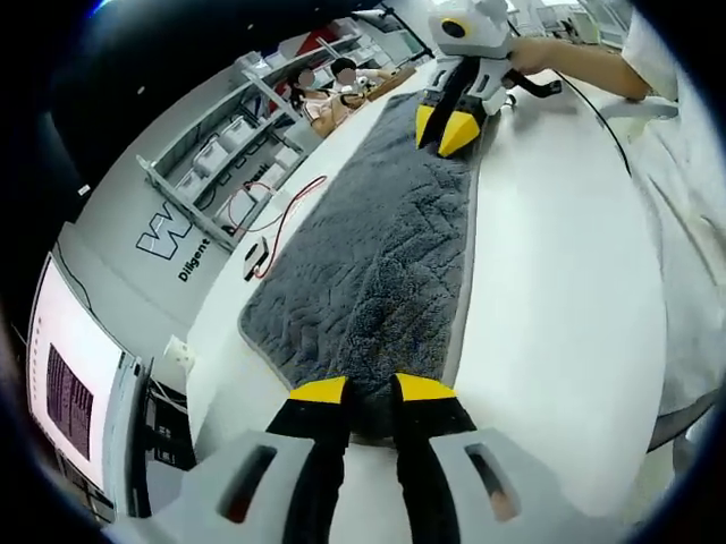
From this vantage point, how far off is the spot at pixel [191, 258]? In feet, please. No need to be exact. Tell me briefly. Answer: That's 7 feet.
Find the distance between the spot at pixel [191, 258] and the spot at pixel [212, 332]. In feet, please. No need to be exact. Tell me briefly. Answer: Around 7 feet.
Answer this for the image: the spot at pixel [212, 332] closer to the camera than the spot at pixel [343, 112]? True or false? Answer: true
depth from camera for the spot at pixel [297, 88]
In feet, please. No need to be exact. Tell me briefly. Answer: That's 4 feet.
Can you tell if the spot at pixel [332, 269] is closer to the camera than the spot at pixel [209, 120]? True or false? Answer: true
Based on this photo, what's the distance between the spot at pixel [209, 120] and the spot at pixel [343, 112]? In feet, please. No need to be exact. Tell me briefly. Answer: Straight line: 5 feet.
